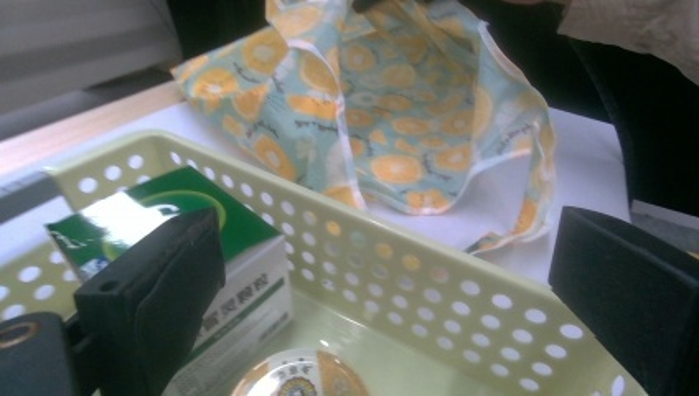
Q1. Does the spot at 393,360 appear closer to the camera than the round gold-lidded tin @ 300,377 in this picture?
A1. no

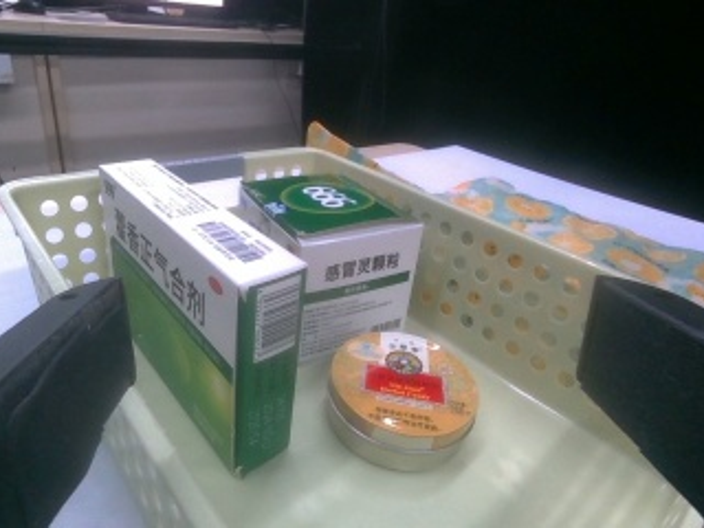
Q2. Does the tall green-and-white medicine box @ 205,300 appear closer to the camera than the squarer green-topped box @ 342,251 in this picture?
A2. yes

